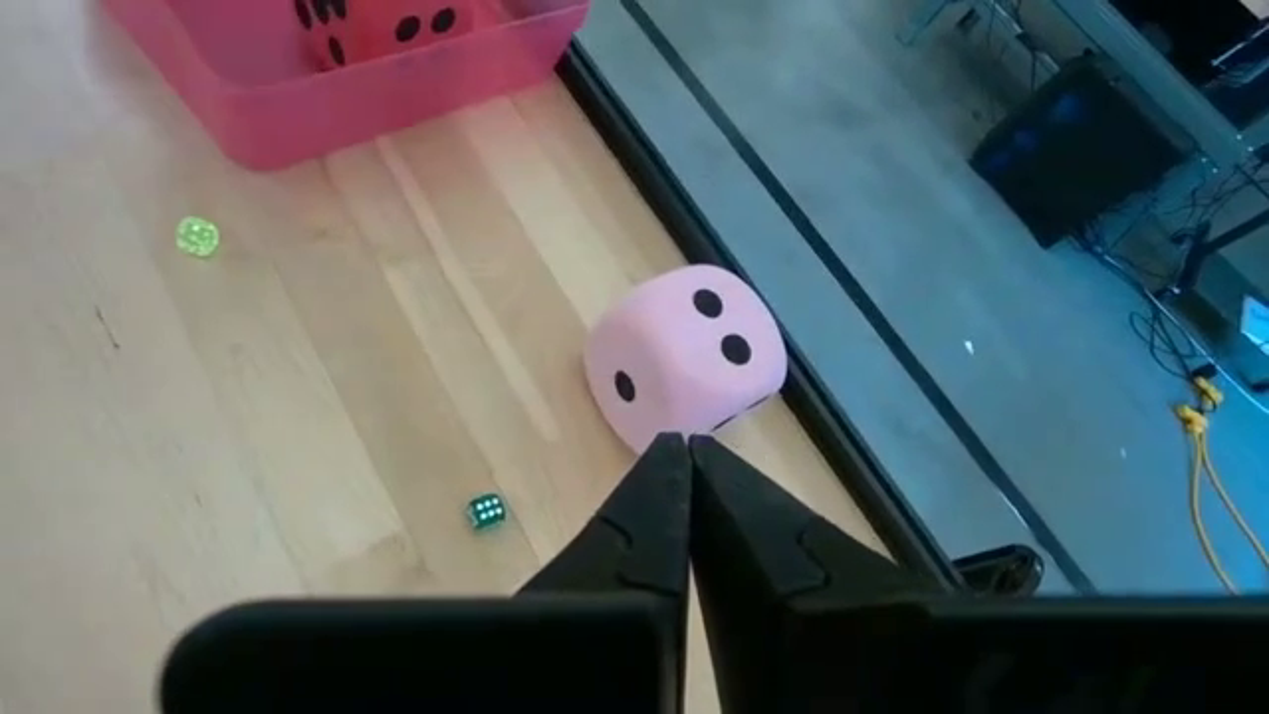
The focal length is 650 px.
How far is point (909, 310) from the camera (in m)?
1.847
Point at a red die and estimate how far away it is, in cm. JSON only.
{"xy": [363, 30], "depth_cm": 38.5}
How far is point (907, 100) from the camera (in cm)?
244.6
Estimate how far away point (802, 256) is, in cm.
179.4
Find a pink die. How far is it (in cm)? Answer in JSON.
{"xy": [685, 357], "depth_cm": 31.4}
